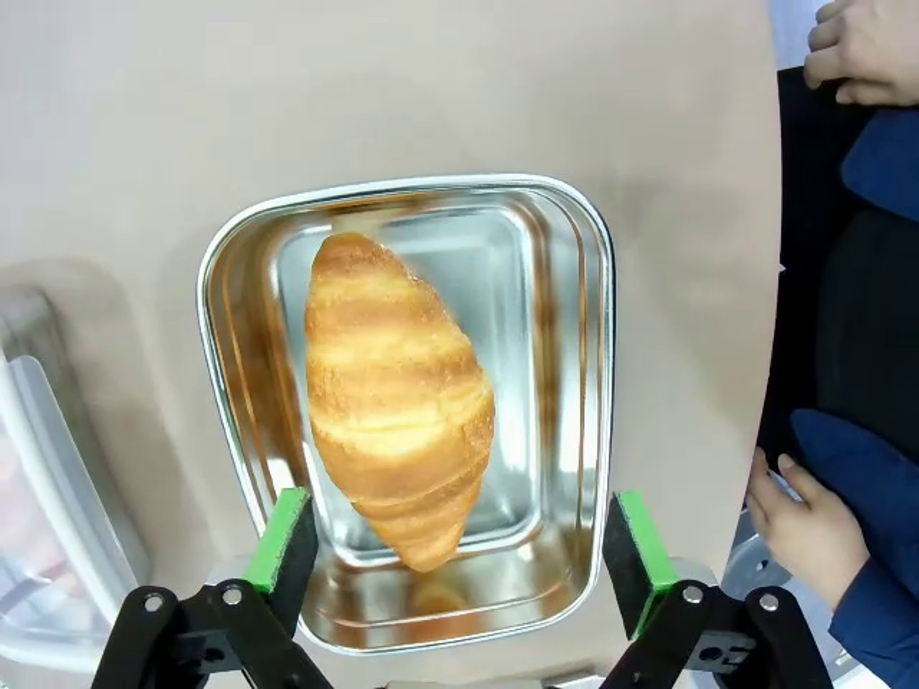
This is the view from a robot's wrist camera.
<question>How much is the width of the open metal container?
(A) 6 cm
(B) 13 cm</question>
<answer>(B) 13 cm</answer>
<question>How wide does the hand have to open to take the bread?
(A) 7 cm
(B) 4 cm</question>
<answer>(A) 7 cm</answer>
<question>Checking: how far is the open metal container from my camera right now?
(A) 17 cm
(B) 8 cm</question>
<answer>(A) 17 cm</answer>
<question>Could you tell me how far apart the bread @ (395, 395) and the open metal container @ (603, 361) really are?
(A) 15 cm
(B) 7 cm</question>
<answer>(B) 7 cm</answer>
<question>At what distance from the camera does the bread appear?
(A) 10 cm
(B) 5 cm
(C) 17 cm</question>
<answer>(C) 17 cm</answer>
